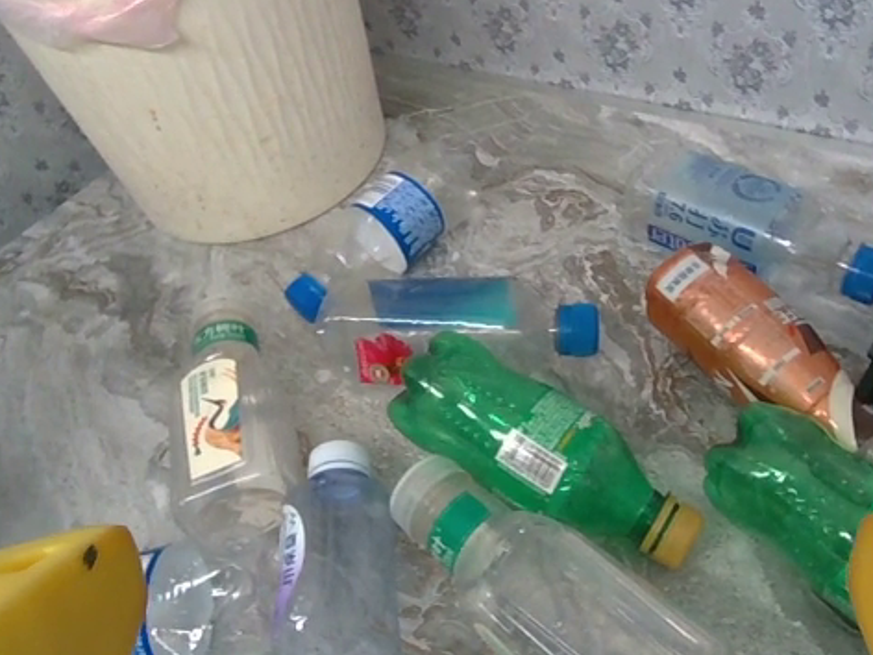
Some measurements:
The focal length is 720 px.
If the orange bottle at (711, 304) gets towed away from the middle of the image, which side goes first, right or left? right
Suppose the image is mirrored top-to-bottom; is the blue-capped bottle at (685, 198) then positioned lower in it than the orange bottle at (711, 304)? yes
To tow the blue-capped bottle at (685, 198) over to the green bottle at (537, 448), which way should the robot drag it, right or left? left
Which way should the camera turn, left or right, for the blue-capped bottle at (685, 198) to leave the frame before whatever is at the centre of the current view does? left
Which way would a fan aimed from the orange bottle at (711, 304) at the green bottle at (537, 448) push the air, left or right as seen by the camera? left
Treating the image as a 2D array with row 0 at the bottom, is the green bottle at (537, 448) in a lower-numbered row than the orange bottle at (711, 304)? yes
